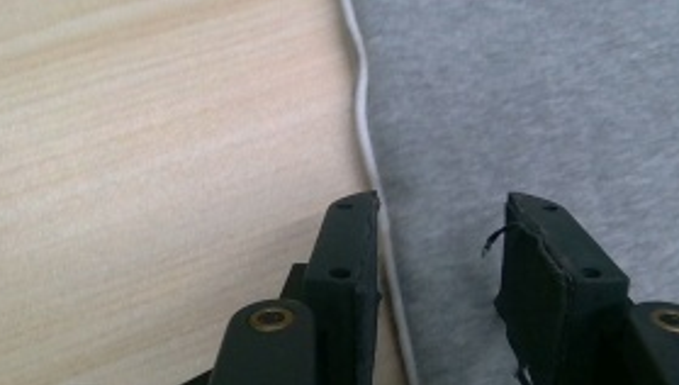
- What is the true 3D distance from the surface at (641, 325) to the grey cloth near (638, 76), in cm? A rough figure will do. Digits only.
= 10
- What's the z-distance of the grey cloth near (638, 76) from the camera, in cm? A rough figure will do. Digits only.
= 14
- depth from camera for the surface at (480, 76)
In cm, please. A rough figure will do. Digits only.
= 13
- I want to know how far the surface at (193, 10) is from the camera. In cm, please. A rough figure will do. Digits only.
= 14
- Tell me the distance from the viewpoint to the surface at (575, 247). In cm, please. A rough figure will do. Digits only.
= 8
